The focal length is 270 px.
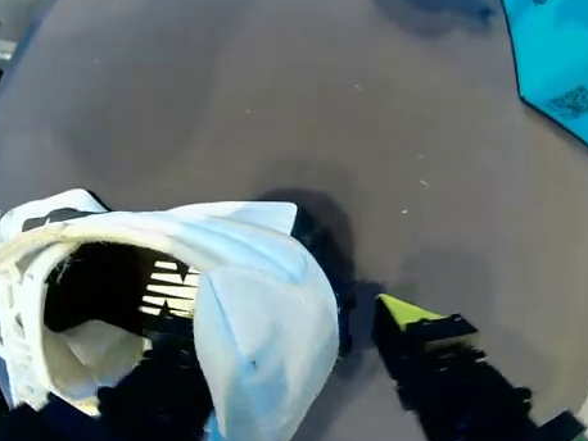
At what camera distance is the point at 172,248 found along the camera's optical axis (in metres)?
0.073

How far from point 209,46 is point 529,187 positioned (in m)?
0.262

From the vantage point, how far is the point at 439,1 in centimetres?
14.8

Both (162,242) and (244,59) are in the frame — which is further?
(244,59)

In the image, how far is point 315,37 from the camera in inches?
5.99

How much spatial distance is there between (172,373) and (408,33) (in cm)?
23.3

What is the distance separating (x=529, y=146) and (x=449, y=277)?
0.128m

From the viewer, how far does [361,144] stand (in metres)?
0.152

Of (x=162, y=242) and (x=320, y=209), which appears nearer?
(x=162, y=242)

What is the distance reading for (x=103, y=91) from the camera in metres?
0.157

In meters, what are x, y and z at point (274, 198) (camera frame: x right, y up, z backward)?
(-0.011, 0.013, -0.154)

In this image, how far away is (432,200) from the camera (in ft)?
0.497

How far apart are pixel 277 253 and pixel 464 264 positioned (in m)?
0.136

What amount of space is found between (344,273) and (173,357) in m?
0.107

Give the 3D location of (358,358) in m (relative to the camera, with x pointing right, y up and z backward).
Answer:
(0.040, -0.089, -0.154)

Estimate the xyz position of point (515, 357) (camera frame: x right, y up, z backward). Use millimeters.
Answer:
(184, -124, -150)

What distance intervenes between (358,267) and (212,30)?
7.55 inches

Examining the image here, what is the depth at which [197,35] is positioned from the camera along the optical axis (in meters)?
0.155

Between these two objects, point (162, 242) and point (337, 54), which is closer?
point (162, 242)

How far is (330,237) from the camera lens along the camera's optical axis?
154 millimetres

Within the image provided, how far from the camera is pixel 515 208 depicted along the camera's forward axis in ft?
0.490
